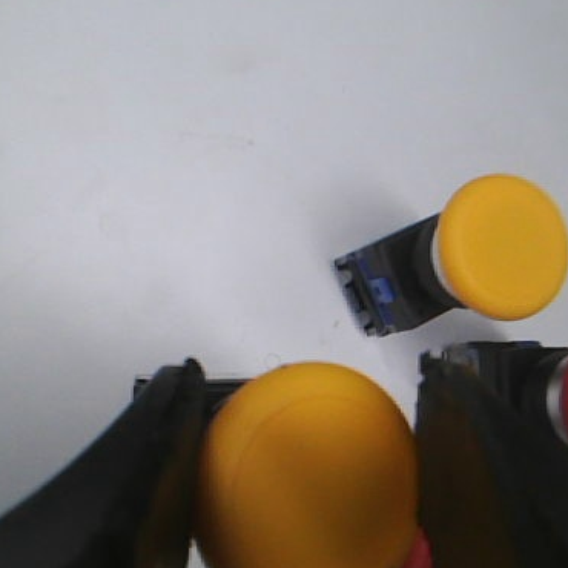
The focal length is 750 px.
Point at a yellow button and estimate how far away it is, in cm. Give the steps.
Position in the image: (307, 496)
Endpoints: (198, 492), (415, 492)
Size in pixels = 415 - 198 = 217 px
Physical size ~ 3.3 cm
Distance = focal length * physical size / size in pixels = 750 * 3.3 / 217 = 11.4 cm
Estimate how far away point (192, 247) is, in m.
0.246
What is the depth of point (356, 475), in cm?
11.2
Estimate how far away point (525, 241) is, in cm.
19.7
